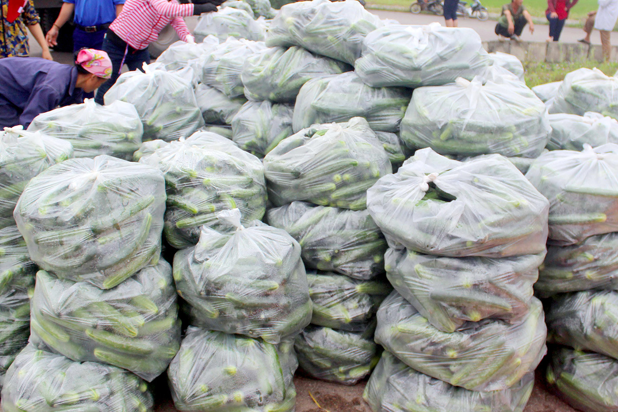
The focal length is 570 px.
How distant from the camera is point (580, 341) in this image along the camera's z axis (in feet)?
7.82

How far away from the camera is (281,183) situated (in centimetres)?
259

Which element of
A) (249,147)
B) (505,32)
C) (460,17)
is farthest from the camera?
(460,17)

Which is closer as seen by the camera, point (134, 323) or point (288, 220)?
point (134, 323)

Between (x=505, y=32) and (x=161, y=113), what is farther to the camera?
(x=505, y=32)

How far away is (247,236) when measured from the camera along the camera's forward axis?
7.37 ft

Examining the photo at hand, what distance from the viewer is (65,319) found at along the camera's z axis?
2129 millimetres

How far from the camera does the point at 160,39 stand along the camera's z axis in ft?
16.5

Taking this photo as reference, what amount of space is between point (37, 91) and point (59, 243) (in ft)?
5.54

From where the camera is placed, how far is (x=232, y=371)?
7.27ft

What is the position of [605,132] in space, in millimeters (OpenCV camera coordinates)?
(1440, -357, 2680)

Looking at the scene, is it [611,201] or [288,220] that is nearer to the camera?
[611,201]

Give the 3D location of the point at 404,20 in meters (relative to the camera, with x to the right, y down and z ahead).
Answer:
(3.02, -5.86, 17.46)

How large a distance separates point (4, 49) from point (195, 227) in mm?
3541

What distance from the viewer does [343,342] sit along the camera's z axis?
2.57 meters

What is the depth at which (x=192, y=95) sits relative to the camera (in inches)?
134

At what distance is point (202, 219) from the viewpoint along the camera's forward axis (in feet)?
7.90

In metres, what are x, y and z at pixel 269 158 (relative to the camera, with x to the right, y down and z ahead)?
(-0.18, -0.22, 2.62)

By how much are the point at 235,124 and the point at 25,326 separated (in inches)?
58.6

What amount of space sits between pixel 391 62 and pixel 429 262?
3.52 feet

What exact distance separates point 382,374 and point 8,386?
146cm

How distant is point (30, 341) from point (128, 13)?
3.15m

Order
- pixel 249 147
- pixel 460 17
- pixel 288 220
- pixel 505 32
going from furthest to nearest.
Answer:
pixel 460 17, pixel 505 32, pixel 249 147, pixel 288 220
